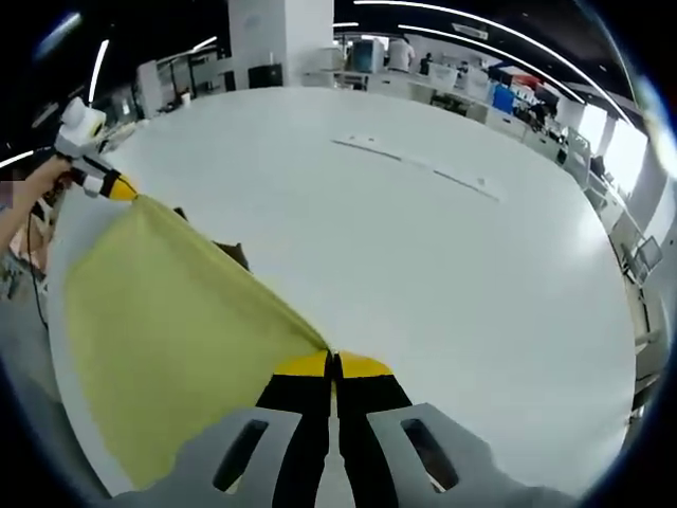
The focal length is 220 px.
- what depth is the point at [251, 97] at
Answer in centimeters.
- The point at [251, 97] lies at roughly 73.3 cm from the camera.
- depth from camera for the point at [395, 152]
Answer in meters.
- From the lens, the point at [395, 152] is about 0.326 m away.
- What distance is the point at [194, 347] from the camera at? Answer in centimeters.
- Seen from the camera, the point at [194, 347] lies at a depth of 12.5 cm.
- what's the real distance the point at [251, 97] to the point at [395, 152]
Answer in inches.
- A straight line from the point at [251, 97] to the point at [395, 152] would be 31.2 in long.
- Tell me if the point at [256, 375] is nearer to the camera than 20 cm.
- yes
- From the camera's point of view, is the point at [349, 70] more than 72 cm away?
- yes
